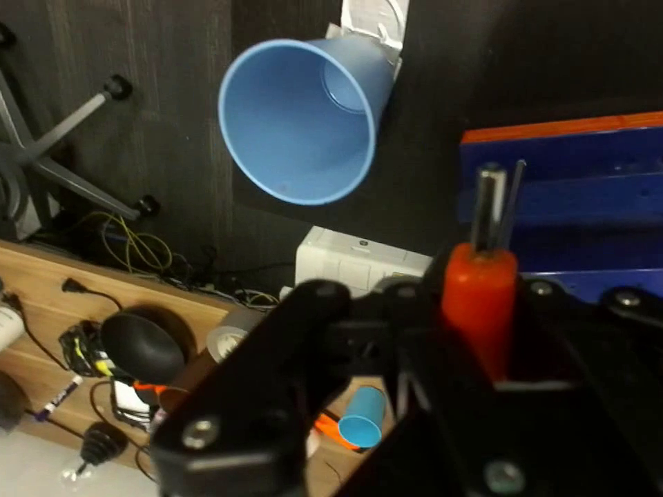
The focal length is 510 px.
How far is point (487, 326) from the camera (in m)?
0.12
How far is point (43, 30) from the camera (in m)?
1.27
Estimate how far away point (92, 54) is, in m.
1.27
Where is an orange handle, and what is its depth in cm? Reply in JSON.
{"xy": [481, 275], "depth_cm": 11.7}
